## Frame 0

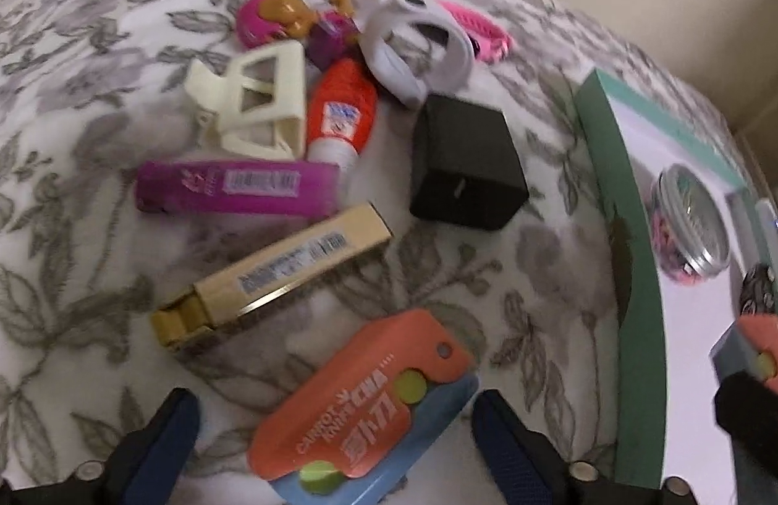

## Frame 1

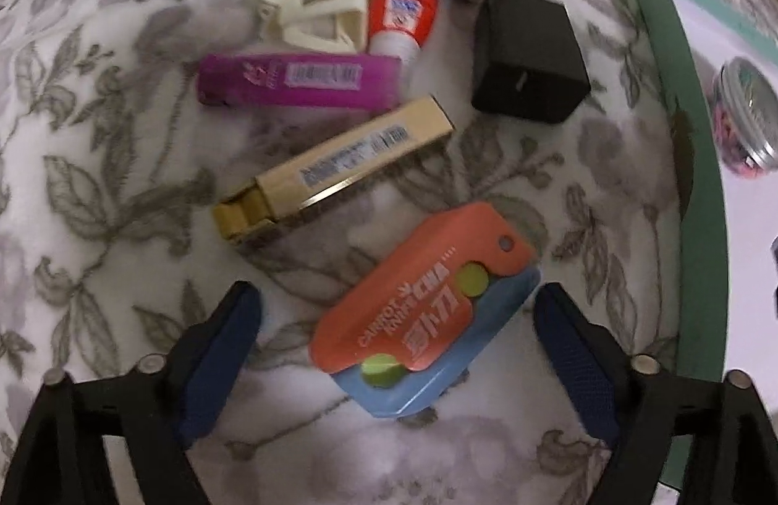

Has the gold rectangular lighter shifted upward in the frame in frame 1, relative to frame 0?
Yes.
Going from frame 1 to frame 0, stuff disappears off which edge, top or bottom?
Bottom.
